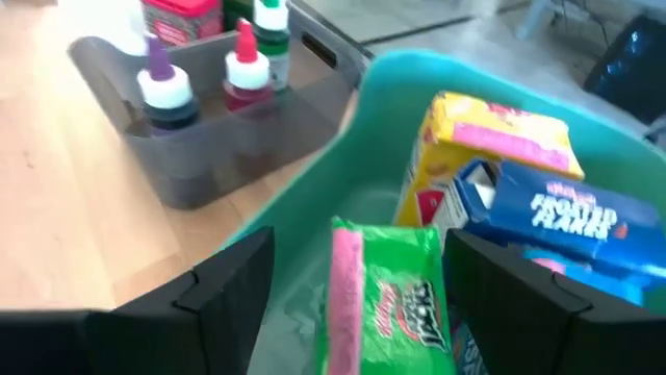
The range from the camera to the surface at column 498, row 57 is 238.1 centimeters.
The range from the camera to the surface at column 376, row 70 is 22.6 centimeters.
The range from the camera to the surface at column 47, row 297 is 20.7 centimeters.
The range from the camera to the surface at column 581, row 26 is 263.8 centimeters.
The range from the camera to the surface at column 275, row 175 is 29.4 centimeters.
The range from the camera to the surface at column 396, row 273 is 10.5 centimeters.
